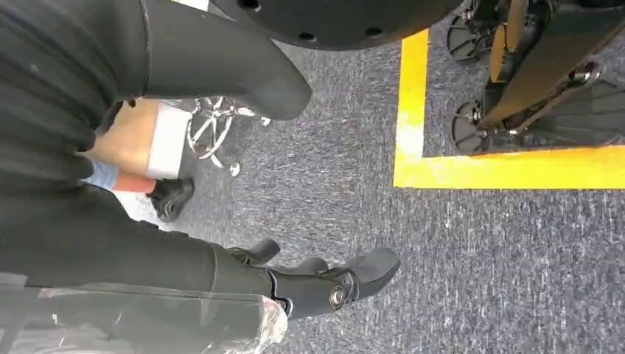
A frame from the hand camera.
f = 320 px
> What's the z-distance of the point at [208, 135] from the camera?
1.121 m
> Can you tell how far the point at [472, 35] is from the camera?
0.533 m
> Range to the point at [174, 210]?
1.191 m
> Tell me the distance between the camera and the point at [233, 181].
1.008 m
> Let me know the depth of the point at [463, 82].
0.561 m
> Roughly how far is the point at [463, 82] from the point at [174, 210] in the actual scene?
1.047 m
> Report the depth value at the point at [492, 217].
0.505 m
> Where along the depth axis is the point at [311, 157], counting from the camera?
0.797 m
